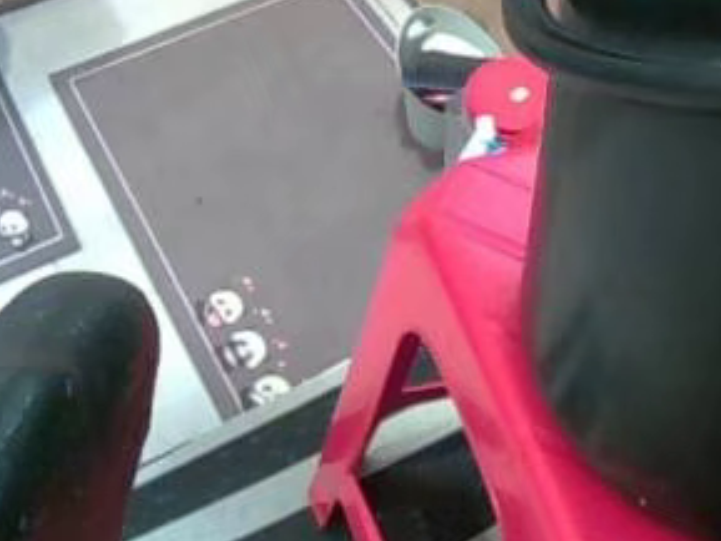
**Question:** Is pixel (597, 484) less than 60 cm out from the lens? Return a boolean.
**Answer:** true

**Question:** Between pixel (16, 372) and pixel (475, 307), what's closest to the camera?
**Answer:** pixel (16, 372)

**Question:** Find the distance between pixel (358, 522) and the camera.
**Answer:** 79.4 cm

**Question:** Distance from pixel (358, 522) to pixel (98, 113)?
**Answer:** 72.5 cm

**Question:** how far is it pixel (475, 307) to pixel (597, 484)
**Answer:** 10.9 cm

